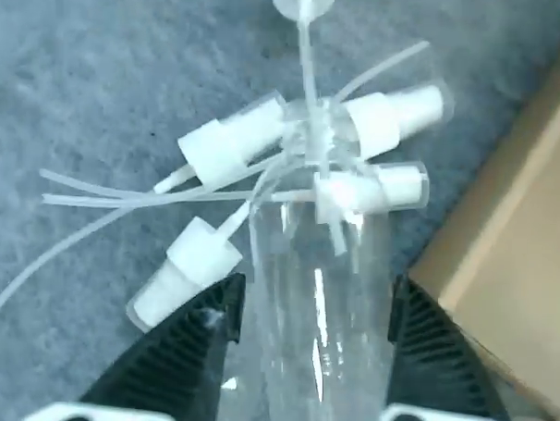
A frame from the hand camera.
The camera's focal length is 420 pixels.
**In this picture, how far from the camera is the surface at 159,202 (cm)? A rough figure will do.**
~16 centimeters

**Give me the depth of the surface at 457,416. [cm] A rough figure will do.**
~7 centimeters

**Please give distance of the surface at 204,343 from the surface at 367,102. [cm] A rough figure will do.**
~10 centimeters

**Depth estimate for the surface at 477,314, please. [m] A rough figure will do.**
~0.16 meters

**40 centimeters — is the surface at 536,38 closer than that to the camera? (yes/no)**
yes

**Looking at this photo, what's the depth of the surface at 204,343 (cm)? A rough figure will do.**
~10 centimeters

